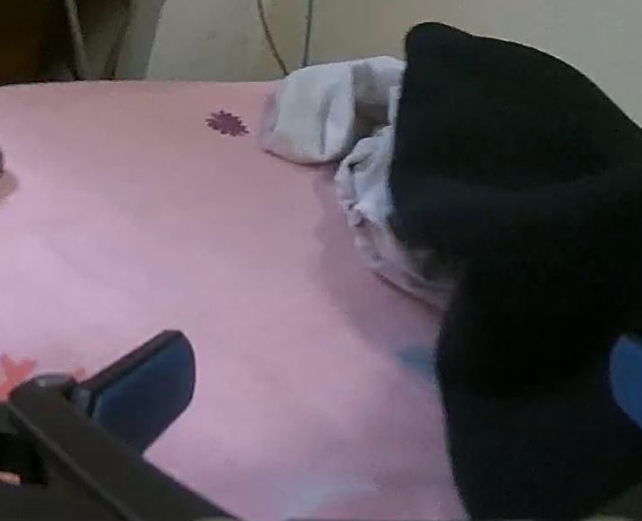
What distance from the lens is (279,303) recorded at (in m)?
0.255

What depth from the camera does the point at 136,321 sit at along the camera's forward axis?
21.8 centimetres

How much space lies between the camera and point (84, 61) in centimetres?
56.5

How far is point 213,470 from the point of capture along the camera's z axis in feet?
0.581

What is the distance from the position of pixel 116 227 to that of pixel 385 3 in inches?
17.28

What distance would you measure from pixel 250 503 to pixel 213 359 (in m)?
0.058

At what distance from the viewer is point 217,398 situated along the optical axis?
0.662ft

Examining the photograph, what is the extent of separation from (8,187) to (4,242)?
0.128 ft

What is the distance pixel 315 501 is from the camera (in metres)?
0.179

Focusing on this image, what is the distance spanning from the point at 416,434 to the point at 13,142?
0.706ft

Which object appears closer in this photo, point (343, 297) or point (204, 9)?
point (343, 297)

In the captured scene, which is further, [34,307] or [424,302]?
[424,302]

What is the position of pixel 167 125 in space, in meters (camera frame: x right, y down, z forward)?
(-0.086, -0.073, 0.355)

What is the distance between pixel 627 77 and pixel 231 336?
0.418m

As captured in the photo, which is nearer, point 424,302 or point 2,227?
point 2,227

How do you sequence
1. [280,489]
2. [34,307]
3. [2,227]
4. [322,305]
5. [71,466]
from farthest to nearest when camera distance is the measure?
[322,305] > [2,227] > [34,307] > [280,489] > [71,466]

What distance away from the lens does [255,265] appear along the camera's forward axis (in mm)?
272

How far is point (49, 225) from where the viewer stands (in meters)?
0.242

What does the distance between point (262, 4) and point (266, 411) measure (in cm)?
54.1

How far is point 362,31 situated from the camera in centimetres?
62.4

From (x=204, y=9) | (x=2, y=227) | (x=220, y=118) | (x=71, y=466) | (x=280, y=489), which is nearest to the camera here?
(x=71, y=466)

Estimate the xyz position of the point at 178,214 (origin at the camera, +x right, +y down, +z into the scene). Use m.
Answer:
(-0.062, -0.019, 0.283)

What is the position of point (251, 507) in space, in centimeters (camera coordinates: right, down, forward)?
(-2.0, 6.7, 17.0)
